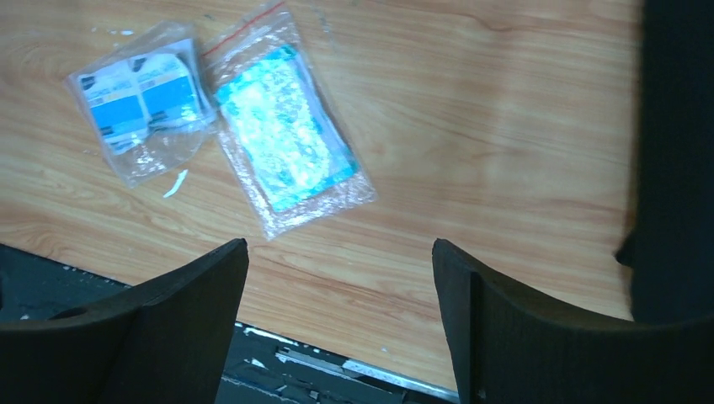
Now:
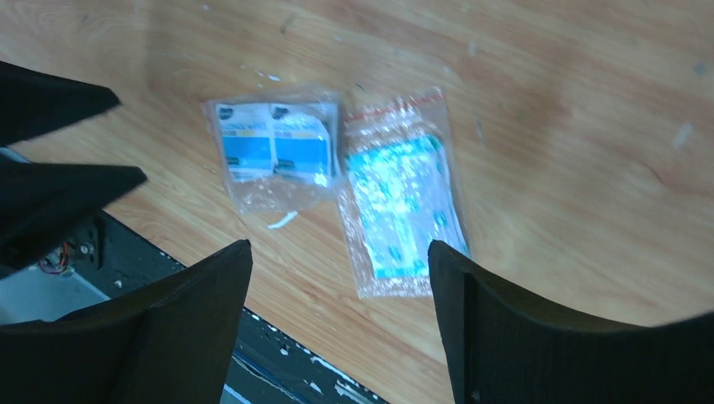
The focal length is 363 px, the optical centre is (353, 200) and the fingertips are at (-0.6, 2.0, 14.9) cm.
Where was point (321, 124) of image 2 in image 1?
[178, 60]
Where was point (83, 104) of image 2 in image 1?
out of view
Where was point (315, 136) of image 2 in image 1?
[176, 75]
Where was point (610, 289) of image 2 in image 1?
[483, 150]
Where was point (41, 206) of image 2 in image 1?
out of view
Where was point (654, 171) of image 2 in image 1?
[479, 19]
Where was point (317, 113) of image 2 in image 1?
[172, 50]
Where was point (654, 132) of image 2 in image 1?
out of view
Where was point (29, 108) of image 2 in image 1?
out of view
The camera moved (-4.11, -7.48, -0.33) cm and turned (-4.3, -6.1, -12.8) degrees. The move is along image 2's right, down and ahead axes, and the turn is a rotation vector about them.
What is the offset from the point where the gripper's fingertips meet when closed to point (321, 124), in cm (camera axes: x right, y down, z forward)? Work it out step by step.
Same point in image 1: (178, 60)
Lens distortion: small
Without the rotation = (178, 60) rotated by (4.3, 6.1, 12.8) degrees = (255, 3)
Shift in y = 3 - 124 = -121 px
Pixels from centre = 3 - 200 = -197 px
Depth = (focal length × move down - pixels from centre × move ahead) / shift = (363 × (-7.48) - (-197) × (-0.33)) / (-121) = (-2715.24 - 65.01) / (-121) = -2780.25 / (-121) = 23.0 cm
Right of the camera = (x - centre x) × depth / focal length = (321 - 353) × 23.0 / 363 = -2.0 cm
Down from the camera = (y - centre y) × depth / focal length = (124 - 200) × 23.0 / 363 = -4.8 cm
Offset = (right, down, depth) - fingertips = (-2.0, -4.8, 23.0) - (-0.6, 2.0, 14.9) = (-1.4, -6.8, 8.1) cm
Between the fingers? no
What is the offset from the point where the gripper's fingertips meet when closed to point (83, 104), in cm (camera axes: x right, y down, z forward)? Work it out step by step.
Same point in image 1: out of view, so can't triangulate
Depth by eye ≈ 23.7 cm
Right of the camera ≈ -17.9 cm
Down from the camera ≈ -6.3 cm
Offset = (right, down, depth) - fingertips = (-17.9, -6.3, 23.7) - (-0.6, 2.0, 14.9) = (-17.3, -8.3, 8.8) cm
Between the fingers? no
